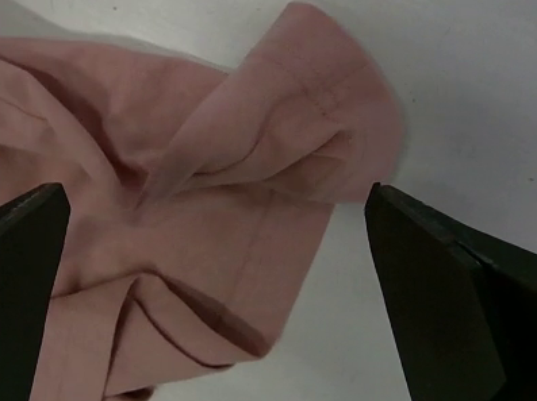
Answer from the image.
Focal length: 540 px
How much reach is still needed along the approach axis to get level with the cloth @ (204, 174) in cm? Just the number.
3.6
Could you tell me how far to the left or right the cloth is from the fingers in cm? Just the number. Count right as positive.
-0.3
